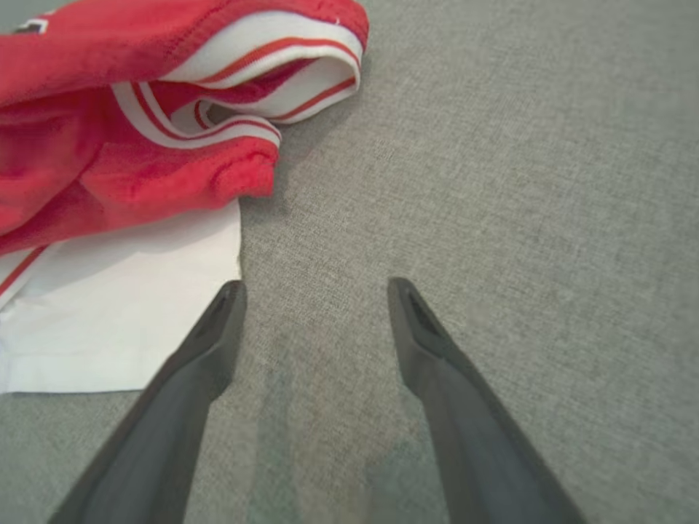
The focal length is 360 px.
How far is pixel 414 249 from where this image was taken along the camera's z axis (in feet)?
0.458

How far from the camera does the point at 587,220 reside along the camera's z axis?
5.46 inches

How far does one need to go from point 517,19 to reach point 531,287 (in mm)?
150

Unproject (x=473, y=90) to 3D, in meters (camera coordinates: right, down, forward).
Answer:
(0.056, -0.078, 0.170)

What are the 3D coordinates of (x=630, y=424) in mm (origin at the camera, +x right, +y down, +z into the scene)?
(82, 48, 113)

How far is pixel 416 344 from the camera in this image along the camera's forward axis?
3.19 inches

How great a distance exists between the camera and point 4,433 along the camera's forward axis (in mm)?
140

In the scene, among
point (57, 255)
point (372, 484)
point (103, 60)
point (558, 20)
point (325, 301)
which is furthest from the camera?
point (558, 20)

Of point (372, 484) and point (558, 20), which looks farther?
point (558, 20)

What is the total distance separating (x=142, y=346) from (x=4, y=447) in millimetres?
88

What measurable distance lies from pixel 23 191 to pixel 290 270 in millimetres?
100

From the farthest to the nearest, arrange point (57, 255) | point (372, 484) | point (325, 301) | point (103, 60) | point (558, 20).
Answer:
point (558, 20) > point (57, 255) > point (325, 301) > point (372, 484) > point (103, 60)

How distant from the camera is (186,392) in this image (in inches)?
2.59

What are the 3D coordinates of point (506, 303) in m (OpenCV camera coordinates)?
(0.052, 0.014, 0.129)

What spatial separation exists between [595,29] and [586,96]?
0.051 metres

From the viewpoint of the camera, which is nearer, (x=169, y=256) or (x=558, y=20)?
(x=169, y=256)

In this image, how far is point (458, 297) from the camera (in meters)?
0.131

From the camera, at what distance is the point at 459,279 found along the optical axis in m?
0.134

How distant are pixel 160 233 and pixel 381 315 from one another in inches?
4.17

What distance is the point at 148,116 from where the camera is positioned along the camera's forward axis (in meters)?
0.135

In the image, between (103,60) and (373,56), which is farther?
(373,56)

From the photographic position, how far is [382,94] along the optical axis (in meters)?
0.175

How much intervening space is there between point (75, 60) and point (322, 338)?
116mm
